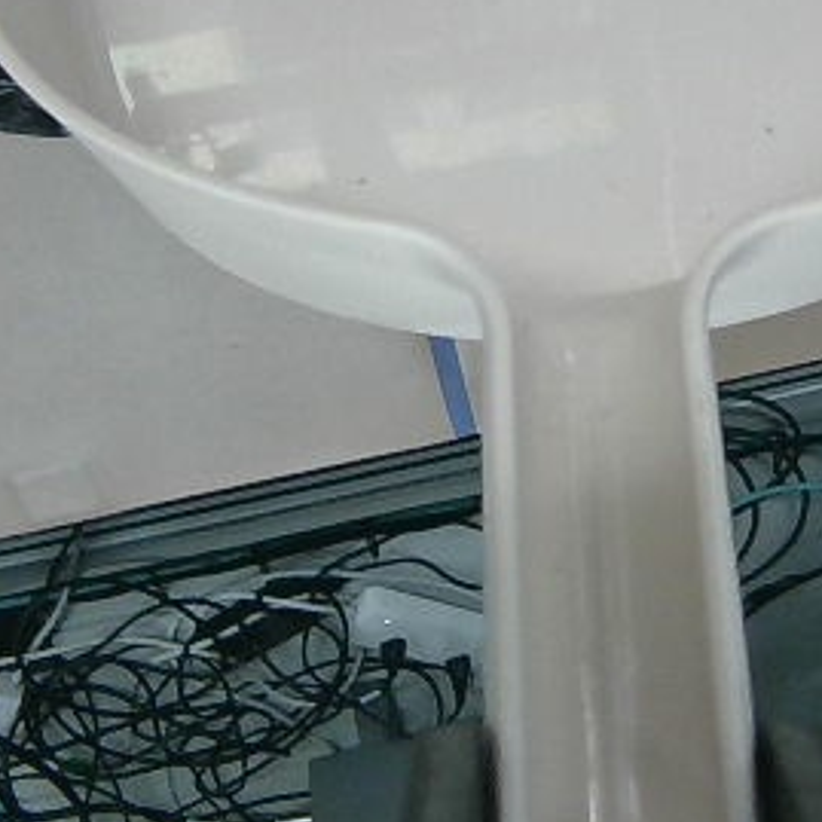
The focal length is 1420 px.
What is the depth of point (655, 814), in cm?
15.7
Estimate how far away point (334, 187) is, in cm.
25.5
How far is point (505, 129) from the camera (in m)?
0.256
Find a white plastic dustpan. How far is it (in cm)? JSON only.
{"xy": [579, 38], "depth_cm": 26.0}
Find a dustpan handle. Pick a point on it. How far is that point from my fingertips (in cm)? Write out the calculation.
Where the fingertips would meet: at (618, 811), depth ≈ 16.0 cm
Dustpan handle: at (618, 682), depth ≈ 16.4 cm
Forward = object depth - fingertip depth = 16.4 - 16.0 = 0.4 cm
Right of the fingertips ≈ 0.0 cm
Down from the fingertips ≈ -1.3 cm
Straight-line distance = sqrt(forward^2 + right^2 + down^2) = sqrt(0.4^2 + 0.0^2 + (-1.3)^2) = 1.4 cm
